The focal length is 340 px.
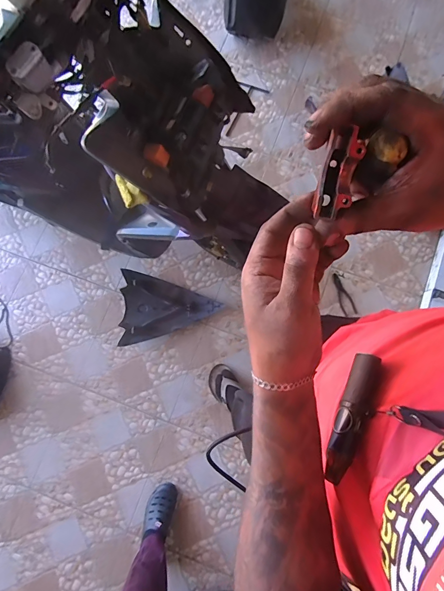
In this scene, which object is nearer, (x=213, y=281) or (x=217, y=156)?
(x=217, y=156)

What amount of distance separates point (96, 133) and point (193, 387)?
942 mm

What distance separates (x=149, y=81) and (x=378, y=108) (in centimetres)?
55.2

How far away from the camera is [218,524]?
1.194 metres

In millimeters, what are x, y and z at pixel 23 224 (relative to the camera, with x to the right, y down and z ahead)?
(-854, -306, 1476)

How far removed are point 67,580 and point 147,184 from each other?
128.1 centimetres

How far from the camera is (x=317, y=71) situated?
159.8 centimetres

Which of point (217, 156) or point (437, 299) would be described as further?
point (437, 299)

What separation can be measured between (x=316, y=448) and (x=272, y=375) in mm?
81

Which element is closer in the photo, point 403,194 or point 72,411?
point 403,194

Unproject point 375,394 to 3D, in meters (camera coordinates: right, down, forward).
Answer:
(0.135, 0.088, 0.303)

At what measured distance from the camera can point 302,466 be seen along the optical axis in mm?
274

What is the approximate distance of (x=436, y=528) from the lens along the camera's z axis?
0.613 ft

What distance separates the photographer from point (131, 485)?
1220 millimetres

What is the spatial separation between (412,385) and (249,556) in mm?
191

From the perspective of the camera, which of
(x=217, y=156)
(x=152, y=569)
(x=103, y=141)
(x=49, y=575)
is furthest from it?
(x=49, y=575)

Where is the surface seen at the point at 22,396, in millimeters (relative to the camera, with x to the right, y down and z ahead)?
(-754, 383, 1300)

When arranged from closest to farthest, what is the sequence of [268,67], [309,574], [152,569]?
[309,574]
[152,569]
[268,67]

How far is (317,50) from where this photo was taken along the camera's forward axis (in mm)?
1619

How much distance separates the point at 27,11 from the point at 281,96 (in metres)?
1.372

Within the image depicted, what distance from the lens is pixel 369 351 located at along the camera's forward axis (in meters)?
0.357

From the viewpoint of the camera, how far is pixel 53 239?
1462mm

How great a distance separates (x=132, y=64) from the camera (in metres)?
0.592
